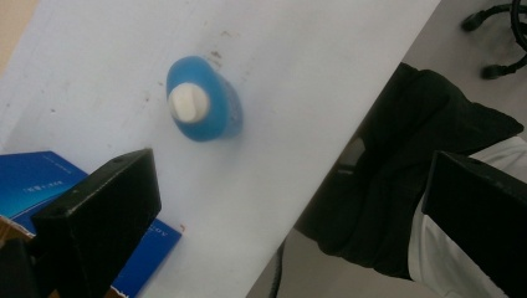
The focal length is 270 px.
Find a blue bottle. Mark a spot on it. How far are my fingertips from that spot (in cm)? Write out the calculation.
Where the fingertips would meet: pixel (286, 167), depth ≈ 11.4 cm
Blue bottle: pixel (201, 97), depth ≈ 22.2 cm
Ahead = object depth − fingertip depth = 22.2 − 11.4 = 10.8 cm
Right of the fingertips ≈ -6.0 cm
Down from the fingertips ≈ -5.0 cm
Straight-line distance = √(ahead² + right² + down²) = √(10.8² + (-6.0)² + (-5.0)²) = 13.3 cm
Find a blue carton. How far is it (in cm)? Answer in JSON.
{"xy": [39, 175], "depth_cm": 35.1}
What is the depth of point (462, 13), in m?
0.991
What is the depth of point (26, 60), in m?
0.408
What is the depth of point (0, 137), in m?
0.419
